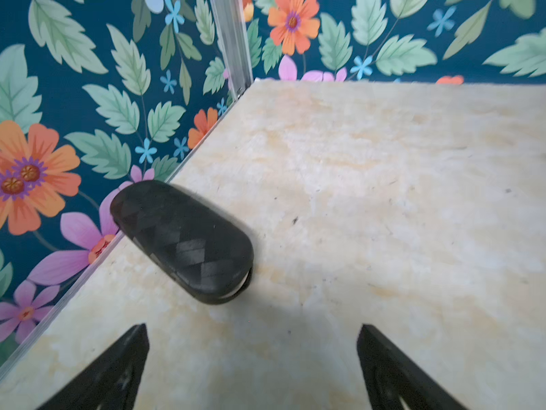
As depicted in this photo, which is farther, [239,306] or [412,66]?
[412,66]

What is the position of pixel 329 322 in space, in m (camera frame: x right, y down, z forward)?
(0.039, 0.078, 0.164)

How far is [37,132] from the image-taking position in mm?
200

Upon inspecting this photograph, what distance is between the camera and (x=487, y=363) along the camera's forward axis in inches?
5.63

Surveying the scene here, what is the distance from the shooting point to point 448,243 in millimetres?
194

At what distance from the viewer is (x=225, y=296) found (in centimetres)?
17.5

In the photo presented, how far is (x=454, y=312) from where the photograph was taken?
0.162 metres

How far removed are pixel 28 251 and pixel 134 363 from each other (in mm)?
236

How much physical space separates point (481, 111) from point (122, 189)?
448 millimetres

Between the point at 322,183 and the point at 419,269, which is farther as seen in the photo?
the point at 322,183

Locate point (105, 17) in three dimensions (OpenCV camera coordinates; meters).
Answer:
(-0.180, -0.188, 0.232)

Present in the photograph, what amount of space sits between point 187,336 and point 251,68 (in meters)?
0.423

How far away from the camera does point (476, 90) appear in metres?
0.339

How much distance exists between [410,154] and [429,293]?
151 mm

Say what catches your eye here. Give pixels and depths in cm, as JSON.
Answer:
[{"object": "black oval case", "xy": [182, 241], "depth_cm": 18.5}]

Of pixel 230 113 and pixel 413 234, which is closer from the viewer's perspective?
pixel 413 234

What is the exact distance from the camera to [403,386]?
73 mm

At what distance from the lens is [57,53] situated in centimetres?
20.3
